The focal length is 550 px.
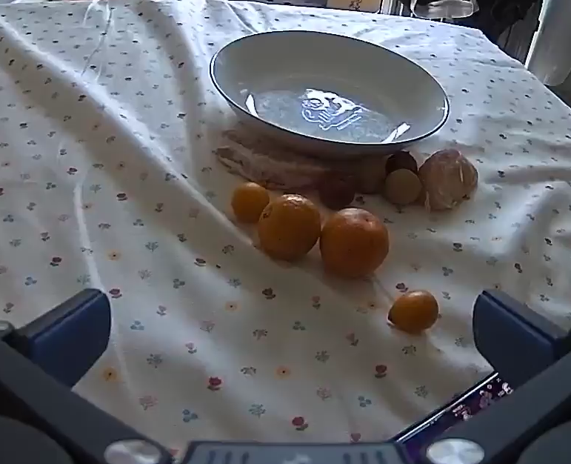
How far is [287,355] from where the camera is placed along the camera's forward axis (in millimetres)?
293

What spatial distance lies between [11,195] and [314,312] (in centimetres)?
21.9

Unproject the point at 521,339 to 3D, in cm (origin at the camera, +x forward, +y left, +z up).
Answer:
(10.7, -4.9, -2.4)

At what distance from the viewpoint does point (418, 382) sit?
284mm

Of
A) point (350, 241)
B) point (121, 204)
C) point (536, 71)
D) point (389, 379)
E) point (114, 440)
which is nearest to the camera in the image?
point (114, 440)

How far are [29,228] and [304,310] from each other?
18.1 centimetres

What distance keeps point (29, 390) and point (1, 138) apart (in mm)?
383

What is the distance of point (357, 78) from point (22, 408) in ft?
1.610

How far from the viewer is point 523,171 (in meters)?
0.456

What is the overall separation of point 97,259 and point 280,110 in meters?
0.218

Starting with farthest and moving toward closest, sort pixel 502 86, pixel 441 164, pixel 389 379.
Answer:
pixel 502 86 → pixel 441 164 → pixel 389 379

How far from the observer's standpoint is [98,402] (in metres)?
0.251

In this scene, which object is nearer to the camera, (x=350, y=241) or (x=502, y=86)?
(x=350, y=241)

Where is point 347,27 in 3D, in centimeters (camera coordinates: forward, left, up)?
(66.4, -7.9, 25.8)

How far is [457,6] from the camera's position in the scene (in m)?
1.307

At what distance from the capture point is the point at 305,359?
0.291 meters

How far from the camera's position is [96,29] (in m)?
0.569

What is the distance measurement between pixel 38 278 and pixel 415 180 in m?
0.267

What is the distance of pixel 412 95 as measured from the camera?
488 millimetres

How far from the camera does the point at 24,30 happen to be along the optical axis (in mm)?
548

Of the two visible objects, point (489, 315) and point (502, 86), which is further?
point (502, 86)

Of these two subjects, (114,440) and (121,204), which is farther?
(121,204)

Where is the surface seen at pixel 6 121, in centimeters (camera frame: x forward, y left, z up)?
(41.0, 23.3, 8.6)
